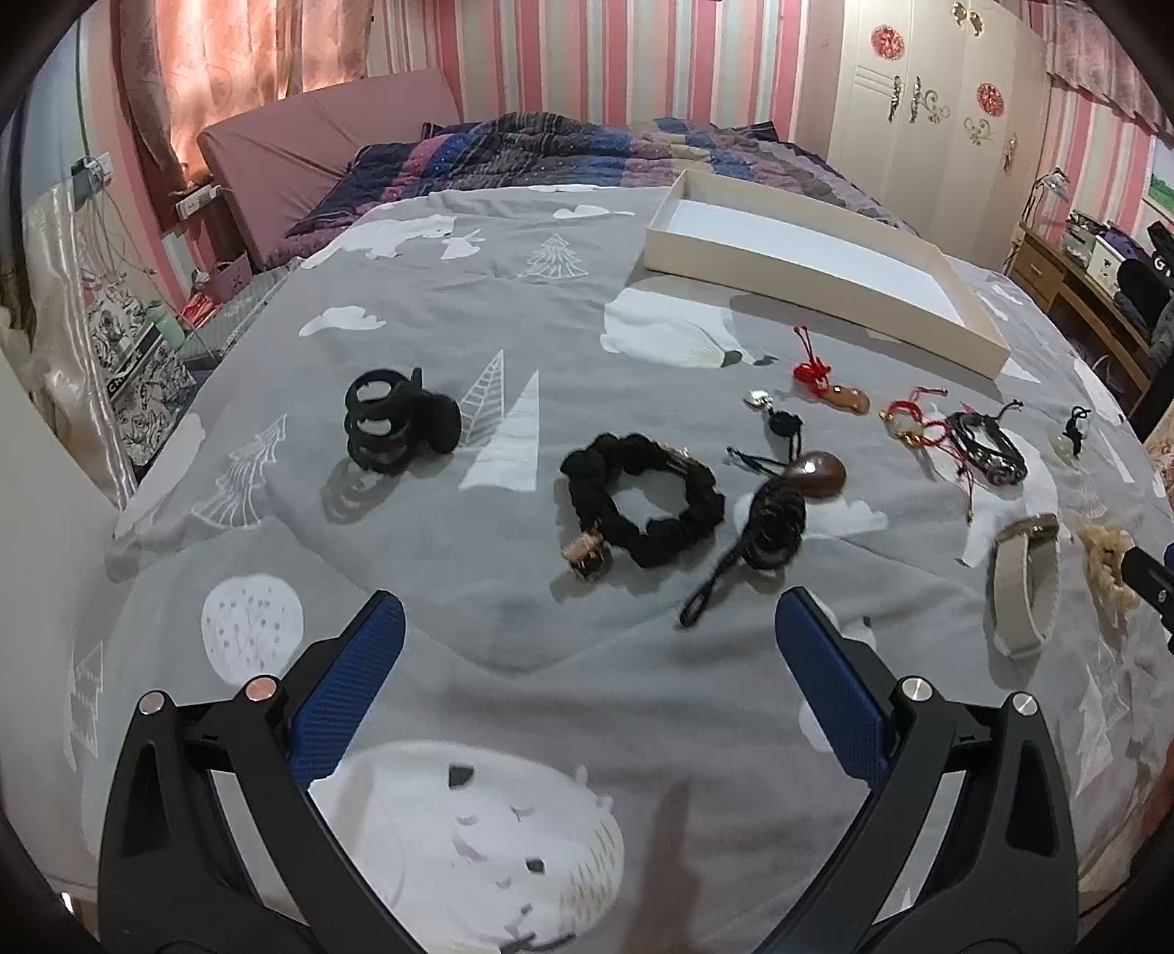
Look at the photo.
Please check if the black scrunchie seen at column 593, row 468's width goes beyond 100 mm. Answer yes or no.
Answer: No.
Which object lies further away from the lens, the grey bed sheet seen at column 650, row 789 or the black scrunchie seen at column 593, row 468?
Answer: The black scrunchie is the more distant one.
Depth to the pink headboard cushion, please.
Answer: Close to 1006 mm.
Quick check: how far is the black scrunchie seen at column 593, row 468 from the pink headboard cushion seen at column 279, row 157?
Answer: About 1709 mm apart.
